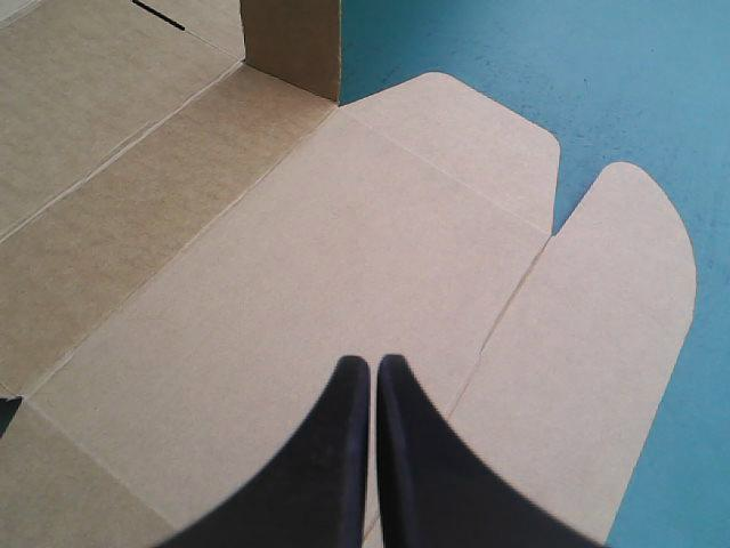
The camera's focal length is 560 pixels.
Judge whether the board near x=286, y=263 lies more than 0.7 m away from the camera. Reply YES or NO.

NO

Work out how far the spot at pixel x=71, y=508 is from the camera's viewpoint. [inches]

Around 10.6 in.

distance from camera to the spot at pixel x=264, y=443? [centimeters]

About 29.6 cm.

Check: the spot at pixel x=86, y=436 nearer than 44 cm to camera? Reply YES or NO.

YES

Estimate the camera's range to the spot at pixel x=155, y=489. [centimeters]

27.8 cm from the camera.

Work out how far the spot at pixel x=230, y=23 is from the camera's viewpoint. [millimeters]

That's 477 mm.

